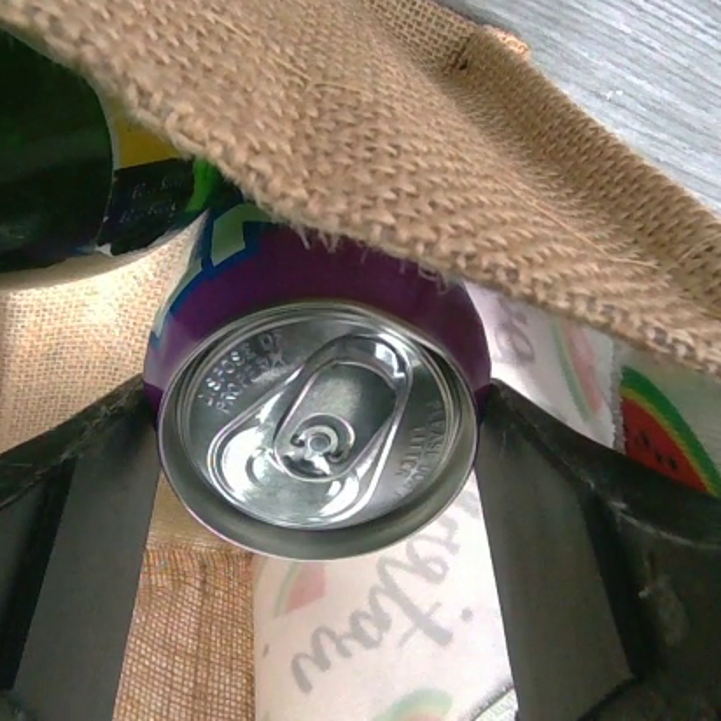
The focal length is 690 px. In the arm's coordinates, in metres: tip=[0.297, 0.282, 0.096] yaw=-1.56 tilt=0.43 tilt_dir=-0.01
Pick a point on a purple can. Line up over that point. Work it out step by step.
Purple can: pixel (317, 424)
Spot straight below the gripper: (316, 391)
Error right in the image ≈ 0.000 m
Error up in the image ≈ 0.013 m, after correcting for the viewing angle (in raw pixels, the point is below the landing spot)
Image right, in the arm's axes = (cos(yaw), sin(yaw)) = (cos(-1.56), sin(-1.56)) = (0.011, -1.000)
Image up, in the arm's axes = (-sin(yaw), cos(yaw)) = (1.000, 0.011)
Move = error right × image right + error up × image up = 0.000 × (0.011, -1.000) + 0.013 × (1.000, 0.011) = (0.013, 0.000) m
Target = tip + move = (0.297, 0.282) + (0.013, 0.000) = (0.310, 0.282) m
Length of the move = √(0.013² + 0.000²) = 0.013 m
Lined up already (within 0.02 m)? 0.013 < 0.02, so yes
